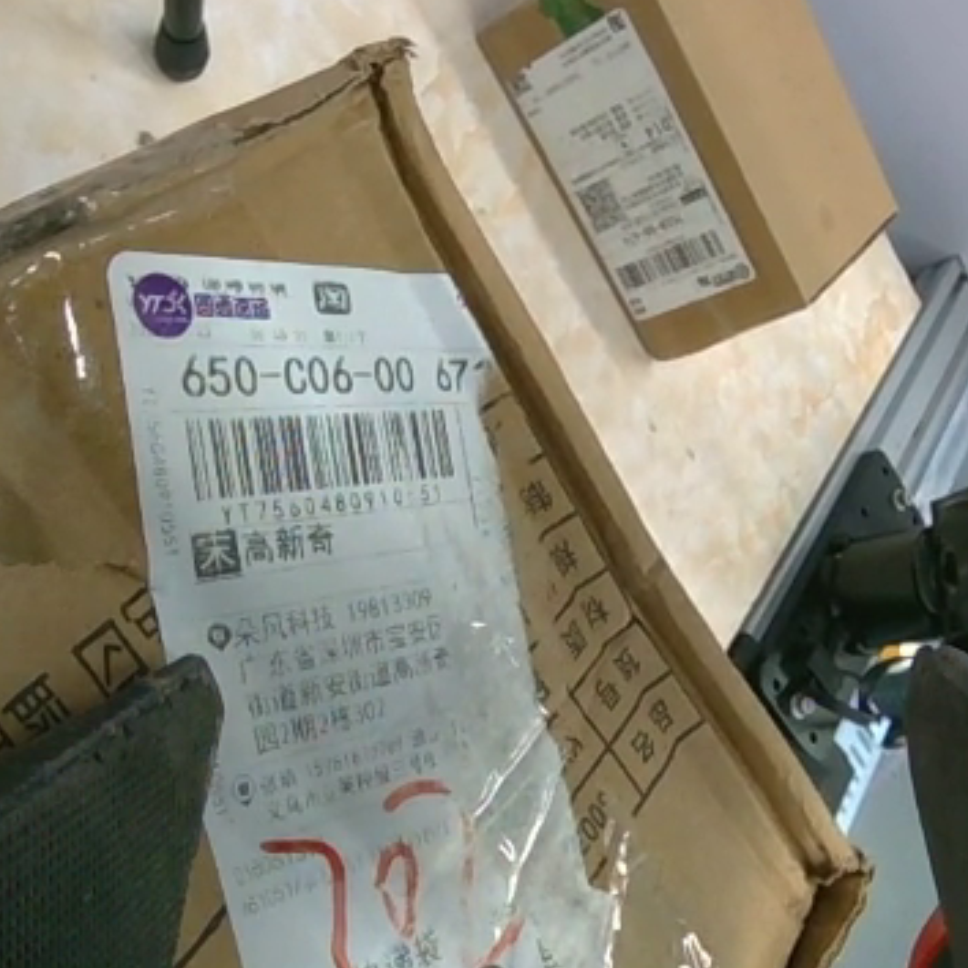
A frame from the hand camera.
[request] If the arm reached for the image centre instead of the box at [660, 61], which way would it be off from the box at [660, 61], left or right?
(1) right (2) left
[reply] (2) left
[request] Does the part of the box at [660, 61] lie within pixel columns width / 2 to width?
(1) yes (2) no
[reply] (1) yes
